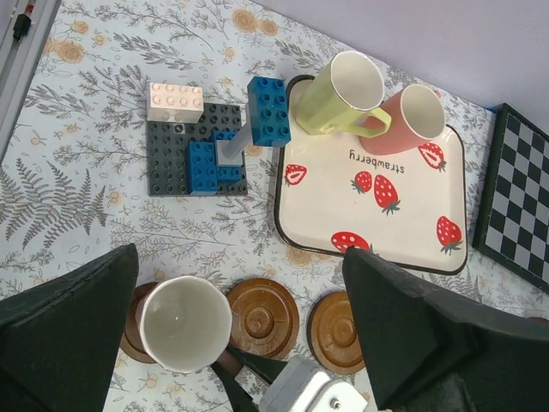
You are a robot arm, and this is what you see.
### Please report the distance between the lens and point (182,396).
41.4 cm

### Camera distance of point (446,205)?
65.4 cm

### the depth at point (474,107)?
74.9 cm

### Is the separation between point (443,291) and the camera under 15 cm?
yes

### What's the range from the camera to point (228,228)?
48.0 cm

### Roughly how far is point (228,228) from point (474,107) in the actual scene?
56.8 cm

